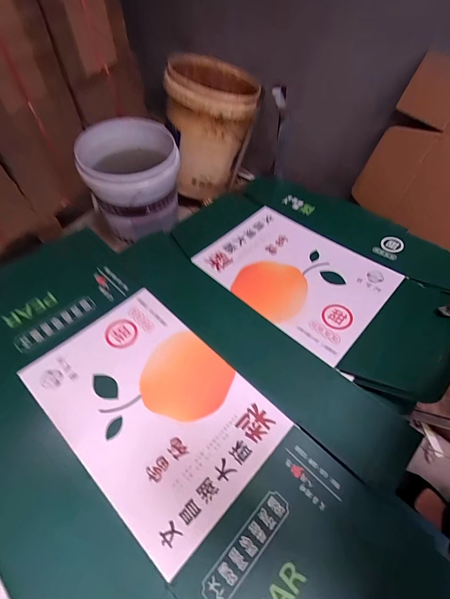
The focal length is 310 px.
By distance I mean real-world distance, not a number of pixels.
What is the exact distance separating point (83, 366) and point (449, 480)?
3.016 ft

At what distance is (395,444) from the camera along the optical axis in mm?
526

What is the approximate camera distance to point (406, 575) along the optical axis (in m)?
0.480

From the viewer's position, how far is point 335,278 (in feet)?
2.438

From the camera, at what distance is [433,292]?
0.692m

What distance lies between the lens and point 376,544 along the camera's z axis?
1.681 ft

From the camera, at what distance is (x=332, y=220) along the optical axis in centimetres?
84.4

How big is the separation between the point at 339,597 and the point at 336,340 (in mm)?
413

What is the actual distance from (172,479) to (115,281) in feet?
1.403

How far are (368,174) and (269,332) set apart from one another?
2.379 feet

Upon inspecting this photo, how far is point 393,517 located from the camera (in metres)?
0.522

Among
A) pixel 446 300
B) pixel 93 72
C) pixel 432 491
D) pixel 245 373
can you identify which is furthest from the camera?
pixel 93 72

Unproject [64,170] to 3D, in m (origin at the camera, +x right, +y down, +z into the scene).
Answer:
(-0.542, -0.435, 1.054)

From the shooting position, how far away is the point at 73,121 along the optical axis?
3.253ft

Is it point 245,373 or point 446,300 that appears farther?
point 446,300

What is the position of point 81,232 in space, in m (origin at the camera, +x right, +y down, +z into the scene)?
(-0.355, -0.166, 0.772)

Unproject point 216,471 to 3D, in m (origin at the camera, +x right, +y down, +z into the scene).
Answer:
(-0.013, 0.280, 0.508)

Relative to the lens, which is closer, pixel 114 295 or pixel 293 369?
pixel 293 369

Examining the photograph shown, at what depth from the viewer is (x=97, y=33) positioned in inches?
35.35

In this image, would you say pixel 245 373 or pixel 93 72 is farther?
pixel 93 72

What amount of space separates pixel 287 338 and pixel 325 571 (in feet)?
1.272

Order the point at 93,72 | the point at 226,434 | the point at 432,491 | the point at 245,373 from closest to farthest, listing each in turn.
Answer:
the point at 226,434, the point at 245,373, the point at 432,491, the point at 93,72

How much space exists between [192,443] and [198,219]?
73.1 centimetres
